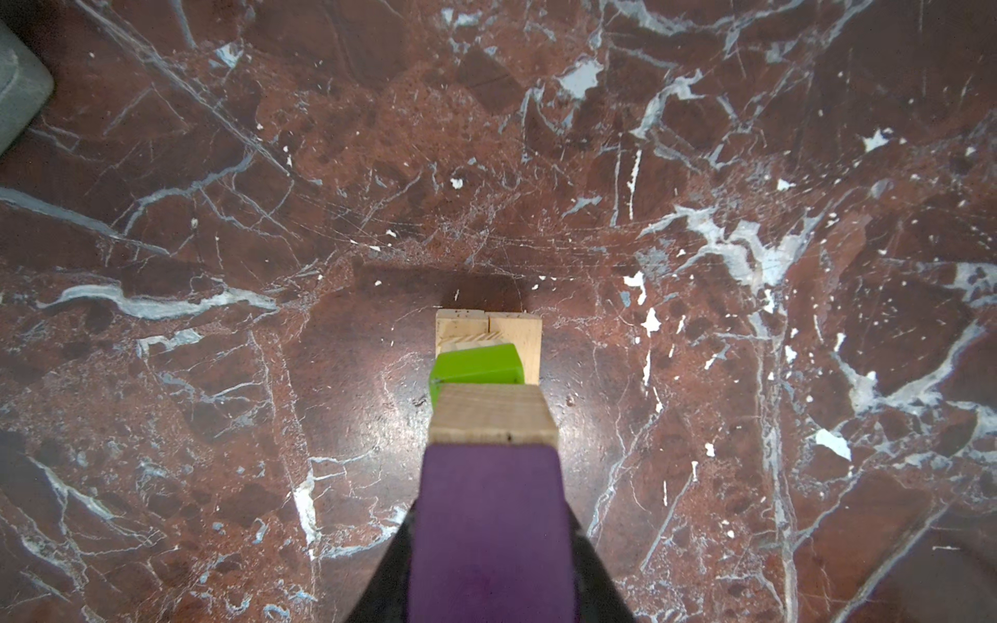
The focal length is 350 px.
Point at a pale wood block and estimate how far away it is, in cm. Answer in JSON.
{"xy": [479, 414], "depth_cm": 8.6}
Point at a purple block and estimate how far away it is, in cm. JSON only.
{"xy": [493, 530], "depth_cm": 6.7}
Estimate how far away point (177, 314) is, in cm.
19.1
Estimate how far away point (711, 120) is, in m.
0.180
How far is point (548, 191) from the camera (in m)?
0.184
